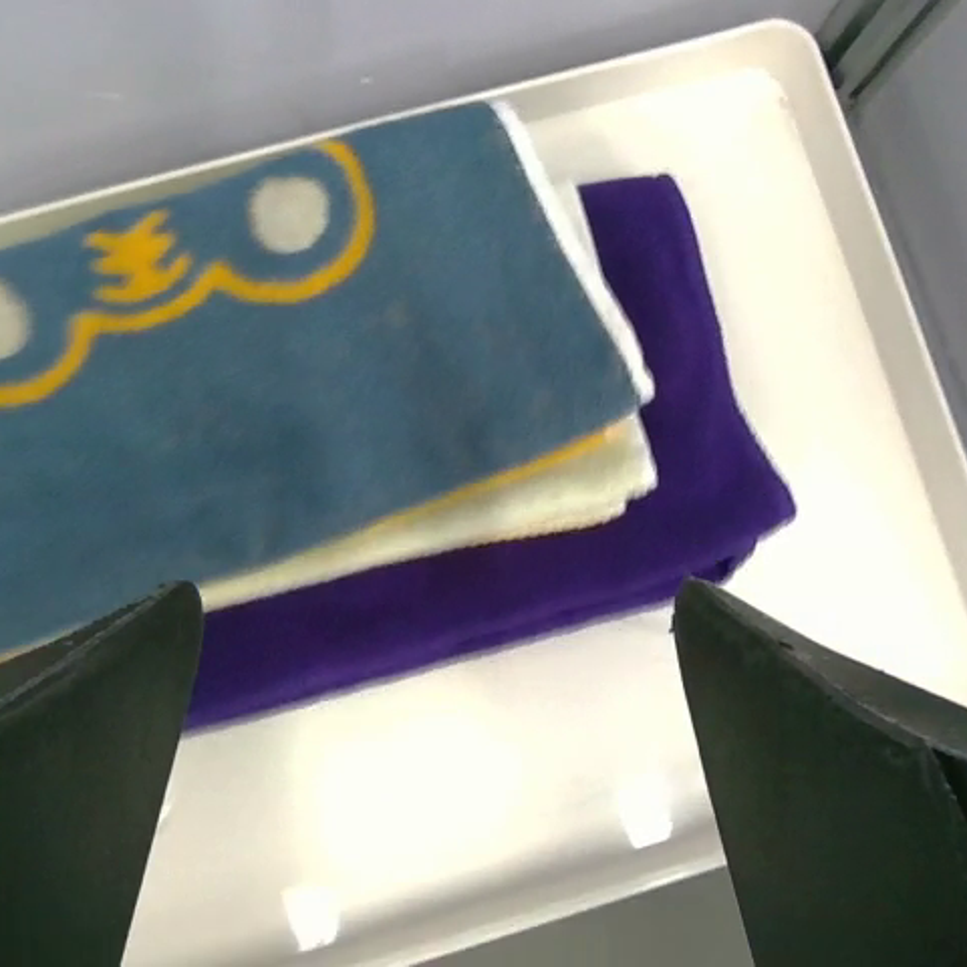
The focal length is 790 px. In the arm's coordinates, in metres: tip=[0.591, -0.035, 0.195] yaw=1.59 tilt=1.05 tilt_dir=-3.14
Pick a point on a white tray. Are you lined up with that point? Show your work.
White tray: pixel (831, 222)
Where the gripper would land, going straight down: (433, 610)
Offset right in the picture ≈ 0.155 m
Offset up in the picture ≈ 0.150 m
Picture right, in the arm's axes = (cos(yaw), sin(yaw)) = (cos(1.59), sin(1.59)) = (-0.019, 1.000)
Picture up, in the arm's axes = (-sin(yaw), cos(yaw)) = (-1.000, -0.019)
Move = offset right · picture right + offset up · picture up = 0.155 · (-0.019, 1.000) + 0.150 · (-1.000, -0.019) = (-0.153, 0.152) m
Target = tip + move = (0.591, -0.035) + (-0.153, 0.152) = (0.438, 0.117) m
Length of the move = √((-0.153)² + 0.152²) = 0.216 m
Lined up (within 0.02 m)? 0.216 ≥ 0.02, so no
